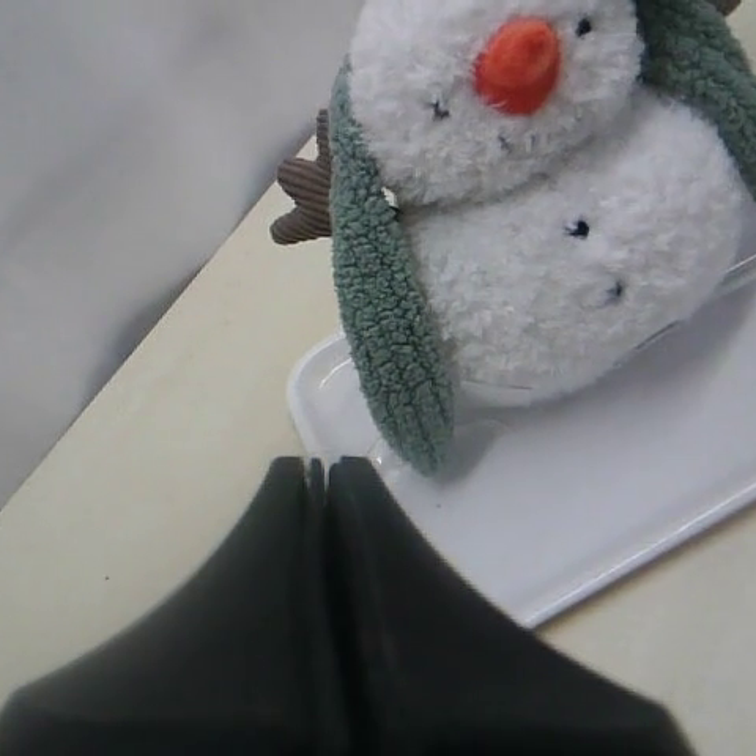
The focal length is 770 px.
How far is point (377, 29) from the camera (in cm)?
29.9
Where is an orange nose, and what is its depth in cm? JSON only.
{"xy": [517, 66], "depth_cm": 26.9}
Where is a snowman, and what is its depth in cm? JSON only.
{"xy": [542, 169], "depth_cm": 29.5}
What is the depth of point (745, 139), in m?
0.300
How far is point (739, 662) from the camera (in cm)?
26.3
